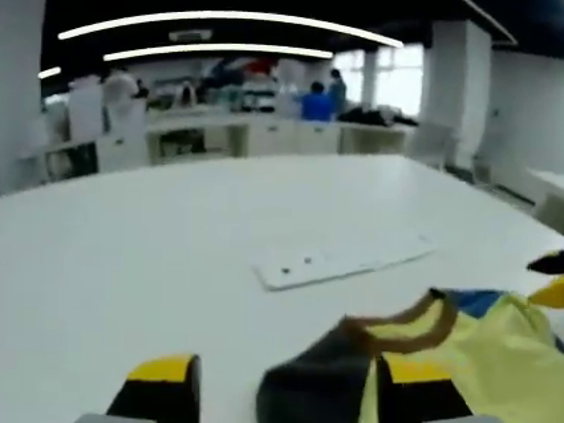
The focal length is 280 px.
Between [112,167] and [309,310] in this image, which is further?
[112,167]

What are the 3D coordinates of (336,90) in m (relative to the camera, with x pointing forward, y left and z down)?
(4.292, -0.878, -1.999)

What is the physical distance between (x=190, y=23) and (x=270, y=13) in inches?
64.36

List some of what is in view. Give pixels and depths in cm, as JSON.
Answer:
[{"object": "garment", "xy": [500, 378], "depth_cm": 14.8}, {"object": "dark sleeve", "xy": [308, 418], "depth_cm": 13.5}, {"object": "blue sleeve", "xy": [474, 304], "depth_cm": 24.7}]

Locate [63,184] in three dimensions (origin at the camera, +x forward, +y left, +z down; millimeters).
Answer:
(638, 634, -95)

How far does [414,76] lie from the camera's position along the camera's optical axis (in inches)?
170.96

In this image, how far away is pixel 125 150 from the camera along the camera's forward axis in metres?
1.728

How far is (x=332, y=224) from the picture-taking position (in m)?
0.434

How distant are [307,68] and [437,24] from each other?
9.801 ft

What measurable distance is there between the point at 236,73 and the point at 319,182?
5690 millimetres

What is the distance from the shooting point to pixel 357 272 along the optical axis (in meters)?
0.317

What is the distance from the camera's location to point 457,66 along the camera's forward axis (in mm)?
3184

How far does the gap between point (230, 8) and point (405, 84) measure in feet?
11.159

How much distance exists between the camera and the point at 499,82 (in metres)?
3.256

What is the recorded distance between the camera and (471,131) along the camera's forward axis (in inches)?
132.58

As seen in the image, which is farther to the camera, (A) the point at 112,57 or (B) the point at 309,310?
(A) the point at 112,57

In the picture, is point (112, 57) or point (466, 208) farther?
point (112, 57)

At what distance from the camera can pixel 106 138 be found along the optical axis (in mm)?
1644
